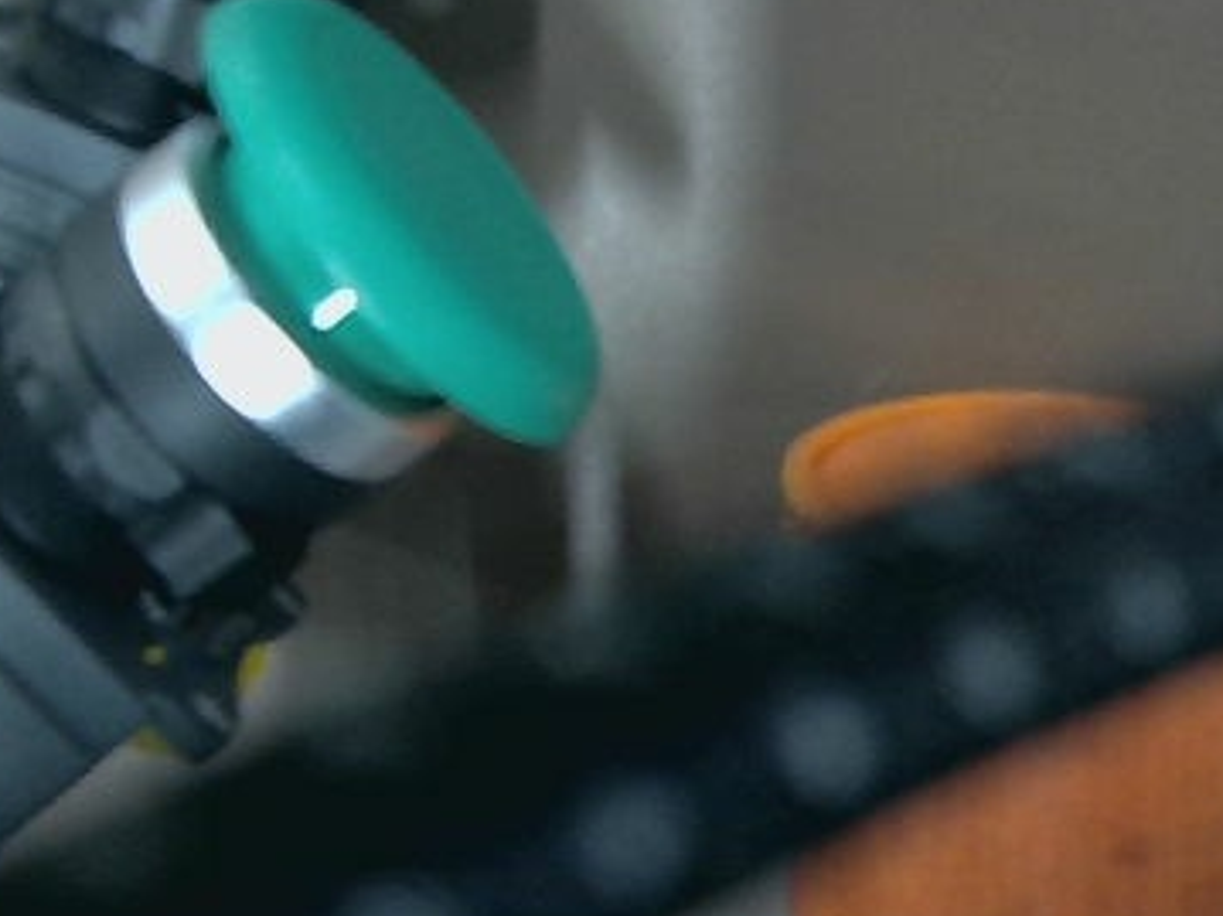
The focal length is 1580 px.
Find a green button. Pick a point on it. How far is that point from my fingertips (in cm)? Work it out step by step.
Where the fingertips would meet: pixel (898, 879), depth ≈ 16.0 cm
Green button: pixel (383, 229), depth ≈ 10.4 cm
Ahead = object depth - fingertip depth = 10.4 - 16.0 = -5.6 cm
Right of the fingertips ≈ -3.8 cm
Down from the fingertips ≈ -6.3 cm
Total distance = √(ahead² + right² + down²) = √((-5.6)² + (-3.8)² + (-6.3)²) = 9.2 cm
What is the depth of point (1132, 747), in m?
0.132
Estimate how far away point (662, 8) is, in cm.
15.5
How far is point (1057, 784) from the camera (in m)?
0.132
